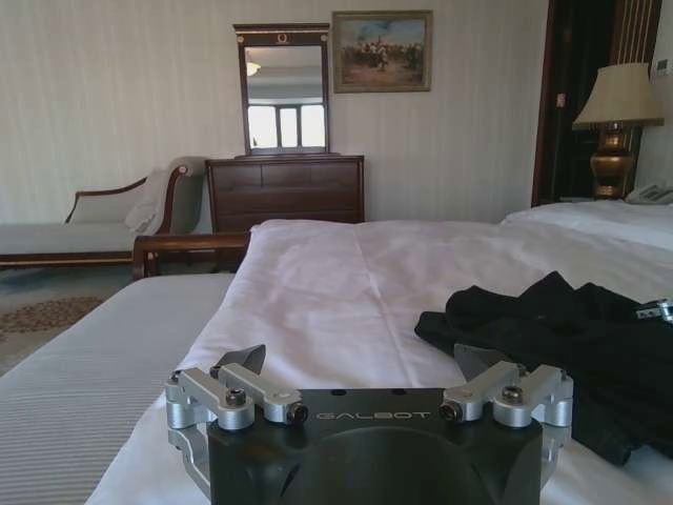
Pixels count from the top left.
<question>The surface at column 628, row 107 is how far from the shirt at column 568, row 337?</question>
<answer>roughly 7.2 feet</answer>
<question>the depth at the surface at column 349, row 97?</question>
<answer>roughly 10.9 feet</answer>
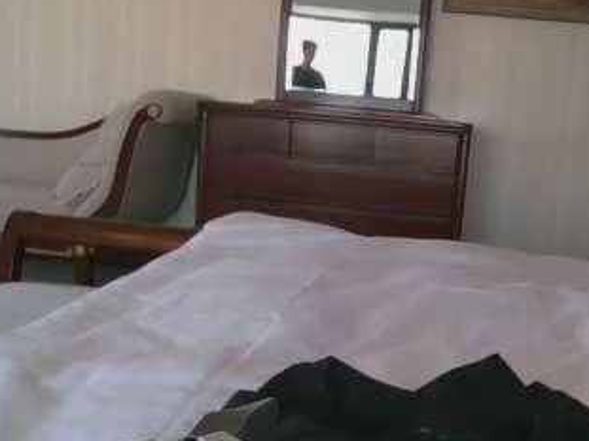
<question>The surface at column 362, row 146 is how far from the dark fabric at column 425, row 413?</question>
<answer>roughly 8.4 feet</answer>
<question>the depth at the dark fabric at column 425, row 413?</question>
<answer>roughly 1.8 feet</answer>
